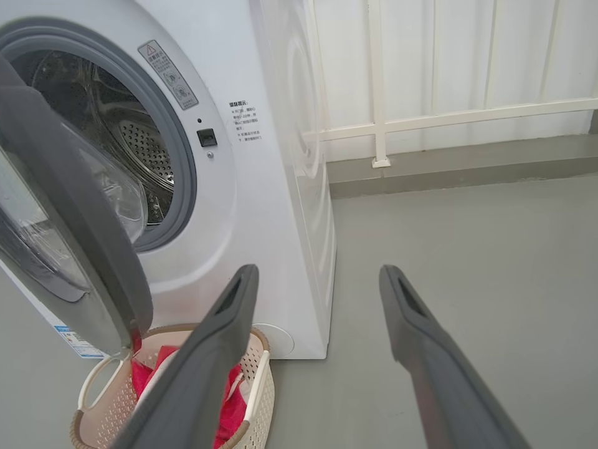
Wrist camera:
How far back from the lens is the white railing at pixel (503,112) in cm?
105.5
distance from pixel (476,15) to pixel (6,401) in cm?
170.2
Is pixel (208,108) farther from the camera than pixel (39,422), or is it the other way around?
pixel (39,422)
